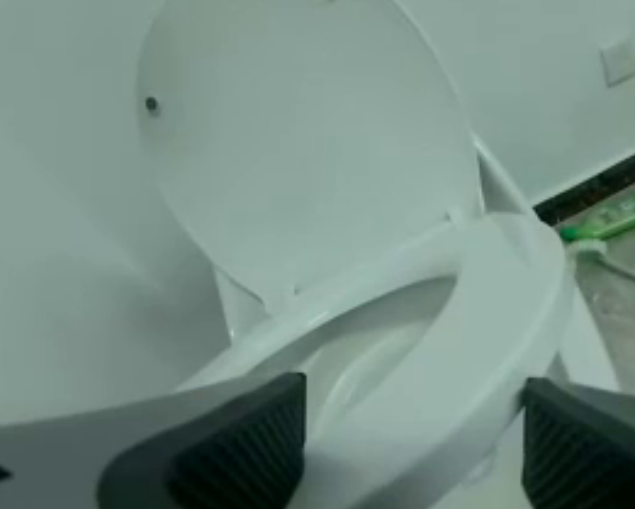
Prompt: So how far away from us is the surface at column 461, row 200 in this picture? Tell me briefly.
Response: That's 39.4 centimetres.

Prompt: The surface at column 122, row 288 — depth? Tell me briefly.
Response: Looks like 94.4 centimetres.

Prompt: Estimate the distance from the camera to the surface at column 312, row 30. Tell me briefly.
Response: Maybe 34.4 centimetres.

